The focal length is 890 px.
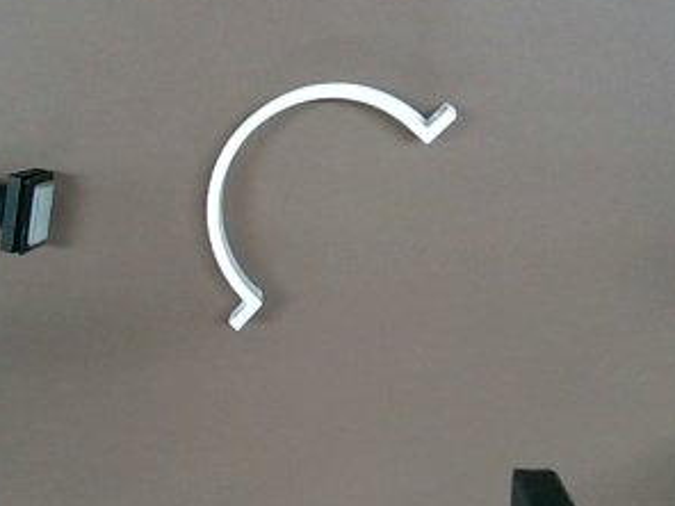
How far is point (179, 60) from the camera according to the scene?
0.56m

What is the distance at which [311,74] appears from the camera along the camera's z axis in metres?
0.56

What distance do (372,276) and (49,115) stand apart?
0.780 feet

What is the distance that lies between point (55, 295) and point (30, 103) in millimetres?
129

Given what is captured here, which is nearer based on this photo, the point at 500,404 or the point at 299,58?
the point at 299,58

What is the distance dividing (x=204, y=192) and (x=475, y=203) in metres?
0.18

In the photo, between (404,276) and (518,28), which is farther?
(404,276)

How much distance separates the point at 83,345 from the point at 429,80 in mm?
292

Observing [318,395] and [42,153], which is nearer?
[42,153]

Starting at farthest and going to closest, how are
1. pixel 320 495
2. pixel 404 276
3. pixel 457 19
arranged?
1. pixel 320 495
2. pixel 404 276
3. pixel 457 19

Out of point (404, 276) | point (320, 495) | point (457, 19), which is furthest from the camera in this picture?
point (320, 495)

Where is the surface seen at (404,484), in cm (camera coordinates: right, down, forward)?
(4.6, 15.8, 63.3)

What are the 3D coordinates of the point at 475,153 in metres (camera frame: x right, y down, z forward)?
(0.089, -0.065, 0.575)

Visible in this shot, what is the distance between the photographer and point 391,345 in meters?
0.61

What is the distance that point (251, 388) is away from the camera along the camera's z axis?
24.14 inches

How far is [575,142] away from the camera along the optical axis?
575mm

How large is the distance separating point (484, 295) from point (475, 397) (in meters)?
0.07

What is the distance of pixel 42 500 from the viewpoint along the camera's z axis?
0.63 metres

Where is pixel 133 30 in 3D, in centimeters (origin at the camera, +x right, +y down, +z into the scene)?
(-13.1, -14.2, 55.1)

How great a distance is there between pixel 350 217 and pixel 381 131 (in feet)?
0.20

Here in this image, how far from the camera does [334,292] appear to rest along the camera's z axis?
0.60 metres

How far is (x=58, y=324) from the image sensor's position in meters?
0.60

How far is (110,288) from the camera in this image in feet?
1.95
